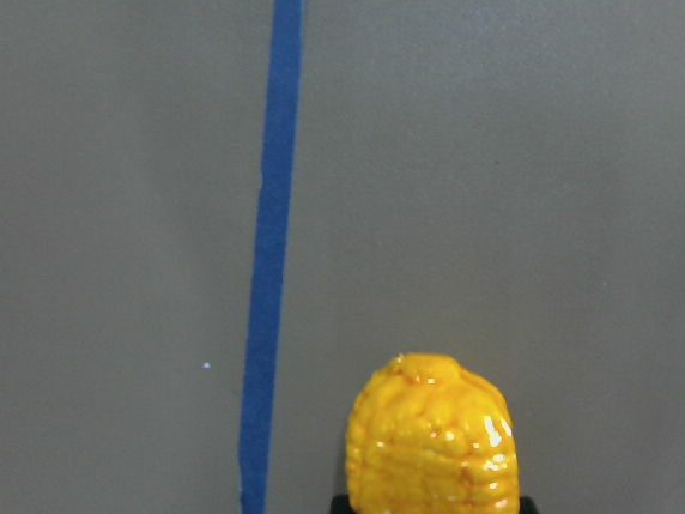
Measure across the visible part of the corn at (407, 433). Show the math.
Physical size ≈ 4.3 cm
Endpoints: (347, 433), (511, 433)
Apparent size = 511 - 347 = 164 px
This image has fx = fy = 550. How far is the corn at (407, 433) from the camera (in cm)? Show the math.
Depth = focal length × physical size / apparent size = 550 × 4.3 / 164 = 14.4 cm
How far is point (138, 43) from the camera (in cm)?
17.9
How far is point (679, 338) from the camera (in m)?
0.18
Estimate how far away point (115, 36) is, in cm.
17.9
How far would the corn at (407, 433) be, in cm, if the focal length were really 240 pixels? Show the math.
Depth = focal length × physical size / apparent size = 240 × 4.3 / 164 = 6.3 cm
